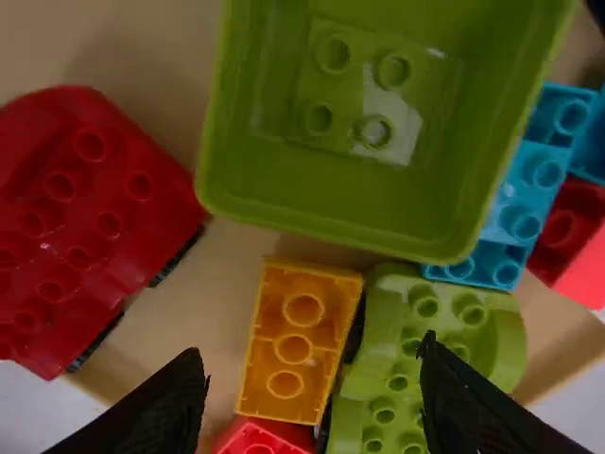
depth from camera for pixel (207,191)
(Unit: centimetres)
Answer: 8.2 centimetres.
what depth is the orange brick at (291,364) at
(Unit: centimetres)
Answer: 12.7 centimetres.
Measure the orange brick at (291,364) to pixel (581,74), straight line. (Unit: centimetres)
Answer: 13.4 centimetres.
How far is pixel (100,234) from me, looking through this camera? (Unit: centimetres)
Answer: 10.5 centimetres.
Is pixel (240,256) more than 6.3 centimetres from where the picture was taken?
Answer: Yes.
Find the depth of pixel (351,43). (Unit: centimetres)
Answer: 9.7 centimetres.
